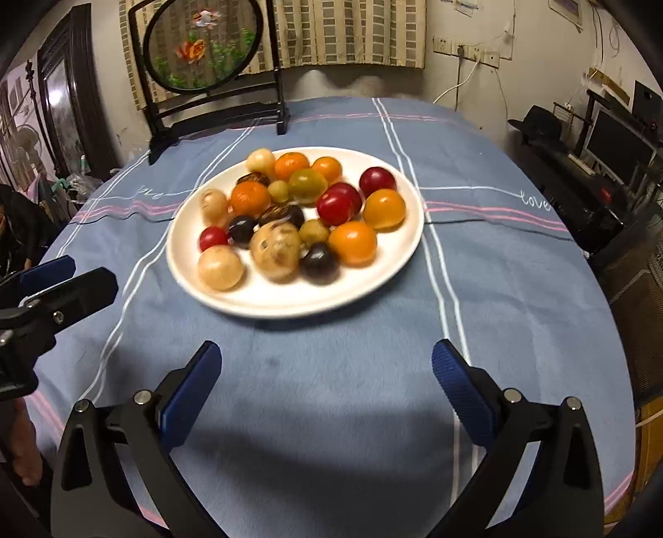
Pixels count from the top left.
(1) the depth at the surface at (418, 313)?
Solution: Approximately 18.6 cm
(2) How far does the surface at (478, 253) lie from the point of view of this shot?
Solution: Approximately 21.5 cm
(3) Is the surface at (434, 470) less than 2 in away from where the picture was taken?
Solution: Nope
